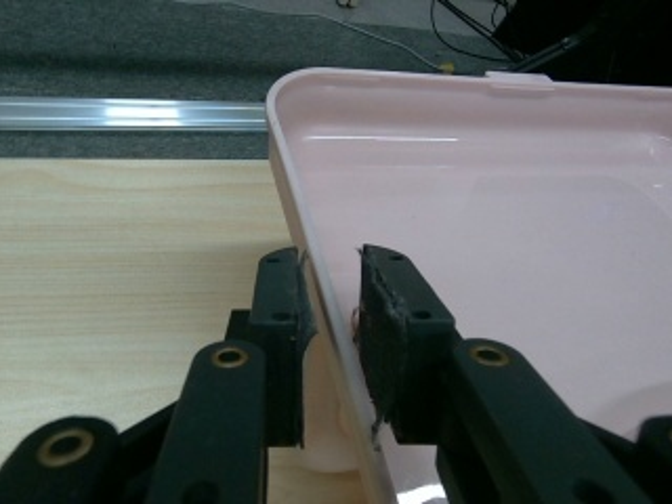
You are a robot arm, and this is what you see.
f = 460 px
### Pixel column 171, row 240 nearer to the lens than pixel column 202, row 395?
no

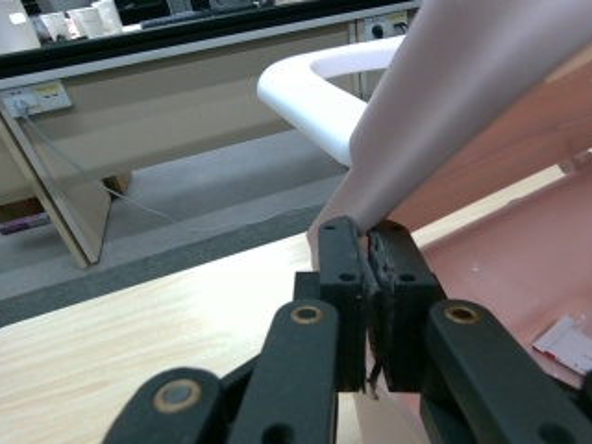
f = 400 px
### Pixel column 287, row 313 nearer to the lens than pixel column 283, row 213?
yes

